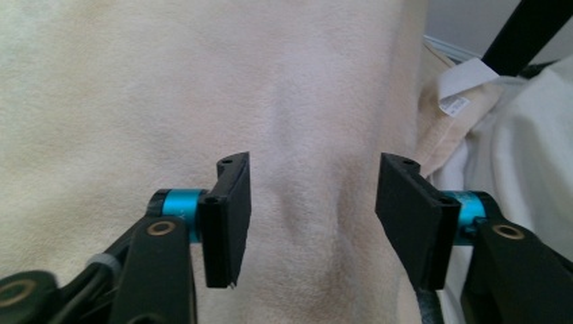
Relative to the camera, is the label at pixel (458, 87) nearer than the towel at pixel (203, 81)? Format: JSON

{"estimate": false}

Could you estimate how much farther pixel (218, 18) is from the camera than pixel (356, 189), in inches? Format: JSON

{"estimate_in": 2.2}

How much distance separates the camera from pixel (204, 80), in inches? Format: JSON

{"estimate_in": 6.8}

